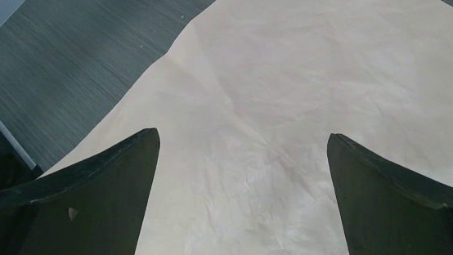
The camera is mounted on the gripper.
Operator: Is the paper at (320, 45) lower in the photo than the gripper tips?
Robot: no
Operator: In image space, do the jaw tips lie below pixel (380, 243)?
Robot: no
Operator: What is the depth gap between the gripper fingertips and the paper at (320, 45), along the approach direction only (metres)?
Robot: roughly 0.222 metres
